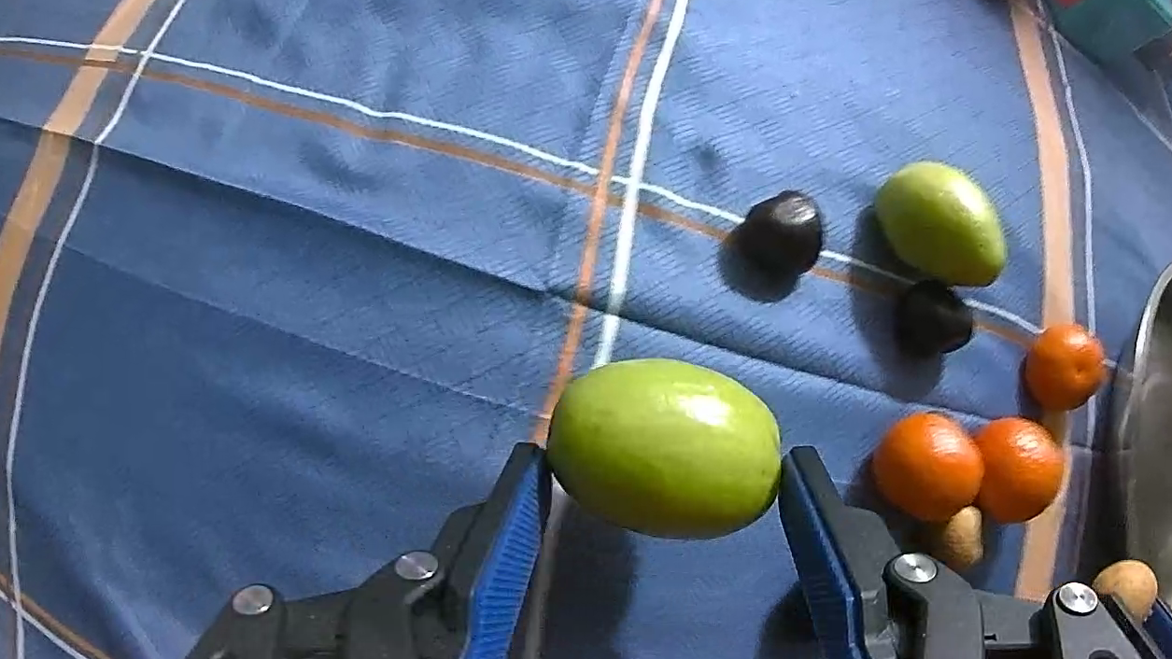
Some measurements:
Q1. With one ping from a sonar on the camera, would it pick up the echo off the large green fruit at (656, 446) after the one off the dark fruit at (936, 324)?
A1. No.

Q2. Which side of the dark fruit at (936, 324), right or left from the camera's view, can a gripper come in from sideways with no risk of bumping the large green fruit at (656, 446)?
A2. Right.

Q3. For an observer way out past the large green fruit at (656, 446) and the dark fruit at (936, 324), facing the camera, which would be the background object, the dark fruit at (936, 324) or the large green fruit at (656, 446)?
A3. The large green fruit.

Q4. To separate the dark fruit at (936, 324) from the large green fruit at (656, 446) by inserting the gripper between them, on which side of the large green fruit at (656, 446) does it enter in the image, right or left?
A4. Right.

